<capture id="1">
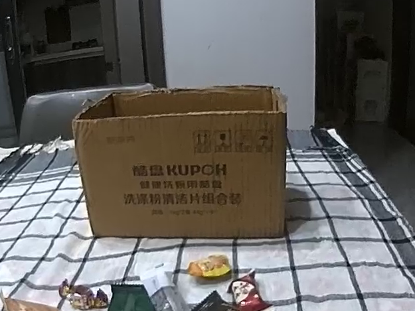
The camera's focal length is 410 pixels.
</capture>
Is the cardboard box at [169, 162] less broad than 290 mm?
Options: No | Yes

Yes

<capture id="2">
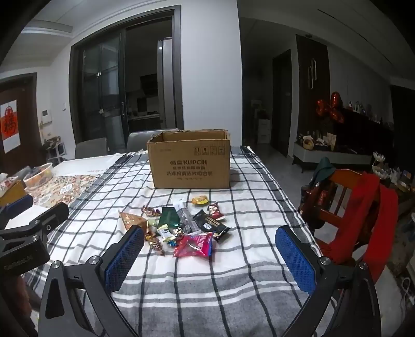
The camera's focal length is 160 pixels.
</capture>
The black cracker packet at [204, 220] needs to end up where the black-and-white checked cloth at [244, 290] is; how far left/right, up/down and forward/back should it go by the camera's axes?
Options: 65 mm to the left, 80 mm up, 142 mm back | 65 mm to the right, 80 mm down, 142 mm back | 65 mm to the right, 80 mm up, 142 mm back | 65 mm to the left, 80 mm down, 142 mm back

65 mm to the right, 80 mm down, 142 mm back

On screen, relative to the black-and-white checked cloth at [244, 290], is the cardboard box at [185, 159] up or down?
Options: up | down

up

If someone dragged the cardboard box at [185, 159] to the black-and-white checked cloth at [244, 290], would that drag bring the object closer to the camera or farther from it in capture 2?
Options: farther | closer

closer

